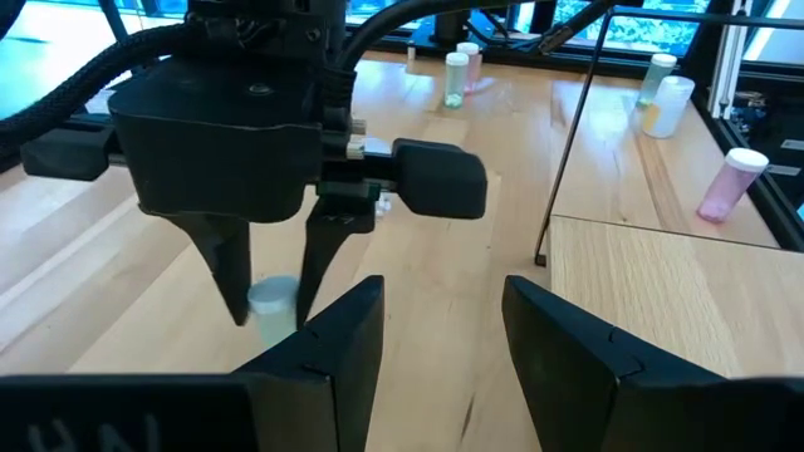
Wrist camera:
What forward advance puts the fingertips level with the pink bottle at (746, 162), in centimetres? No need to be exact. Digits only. 22
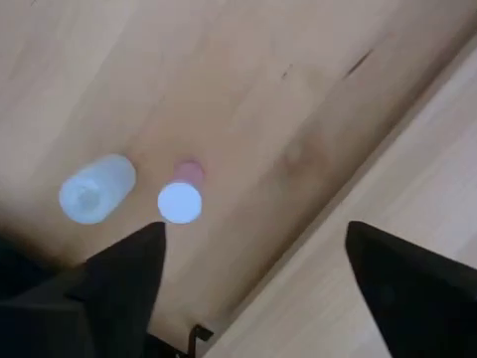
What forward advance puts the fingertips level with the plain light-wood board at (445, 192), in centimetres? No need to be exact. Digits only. 10
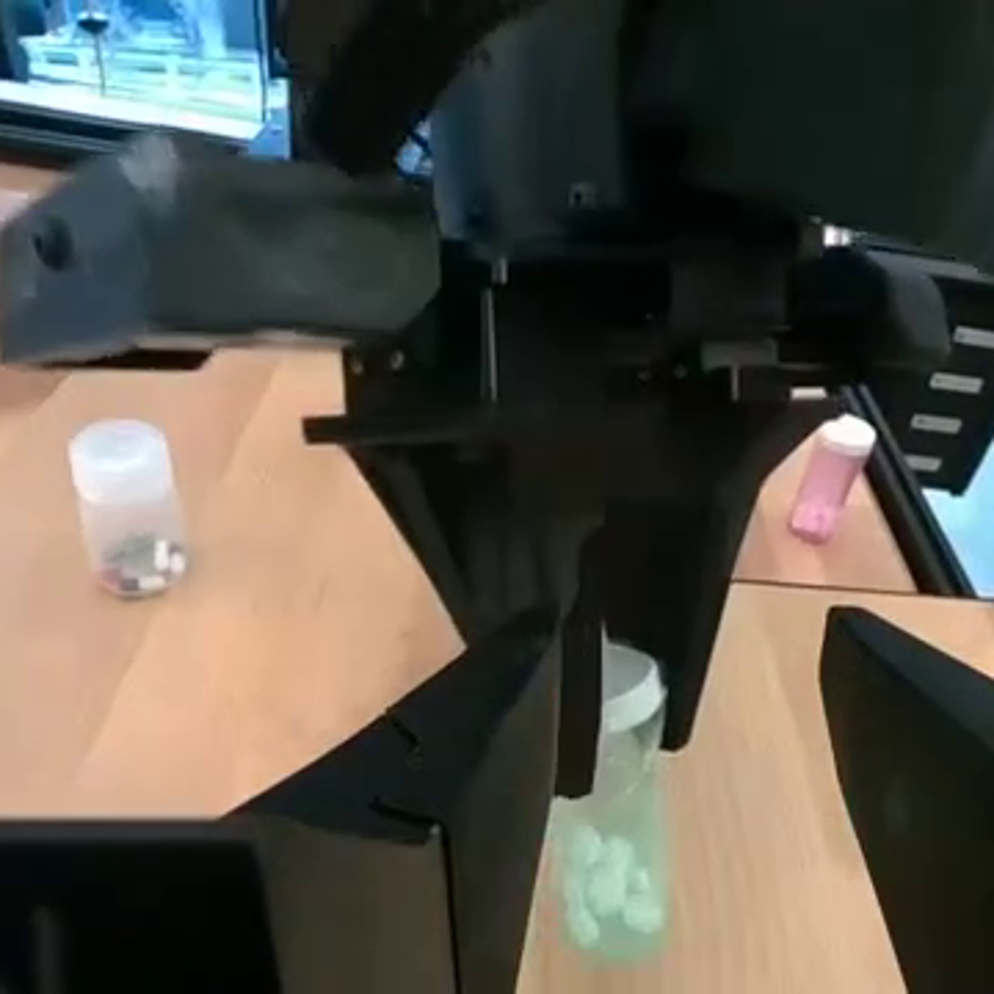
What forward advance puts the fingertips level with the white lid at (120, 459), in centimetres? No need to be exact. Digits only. 20
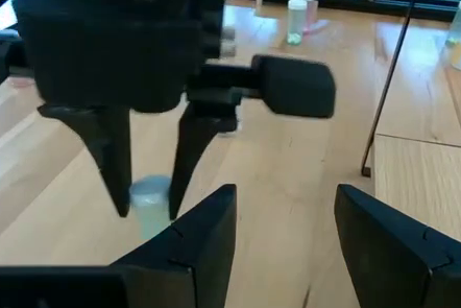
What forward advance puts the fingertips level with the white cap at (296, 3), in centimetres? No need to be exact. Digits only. 44
